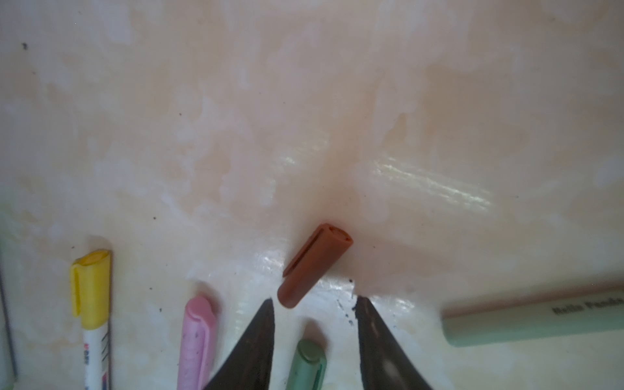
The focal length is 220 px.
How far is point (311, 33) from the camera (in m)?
0.082
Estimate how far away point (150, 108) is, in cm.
9.7
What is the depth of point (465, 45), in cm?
7.6
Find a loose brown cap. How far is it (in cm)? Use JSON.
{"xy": [316, 264], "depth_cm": 9.2}
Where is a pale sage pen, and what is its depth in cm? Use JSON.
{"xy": [533, 320], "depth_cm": 8.5}
